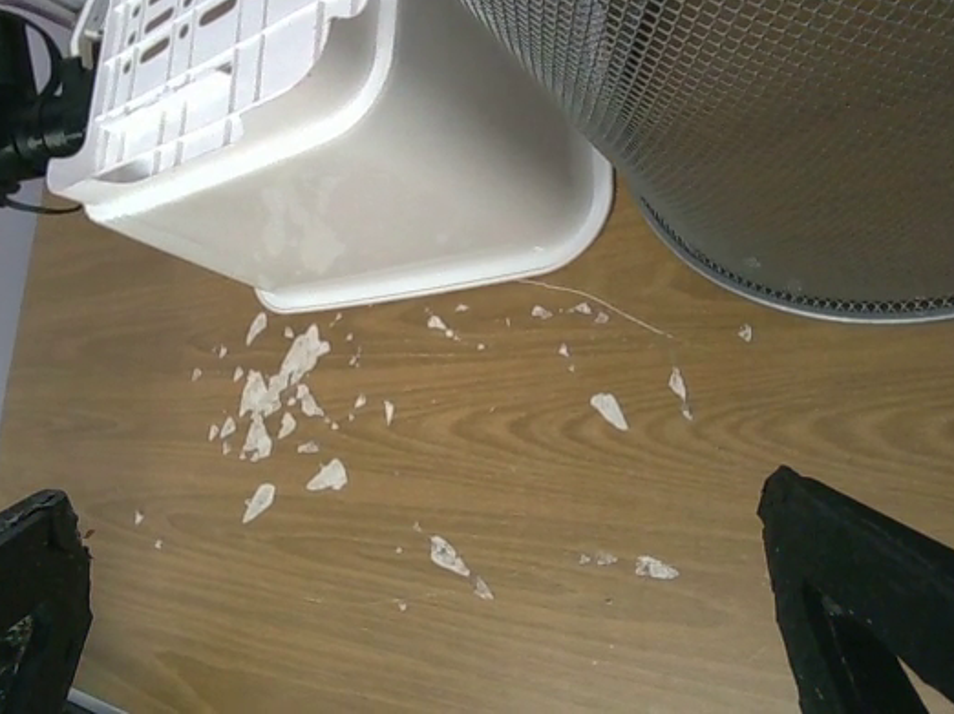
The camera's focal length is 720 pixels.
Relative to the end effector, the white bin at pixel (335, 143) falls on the left.
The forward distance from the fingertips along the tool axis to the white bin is 20 cm.
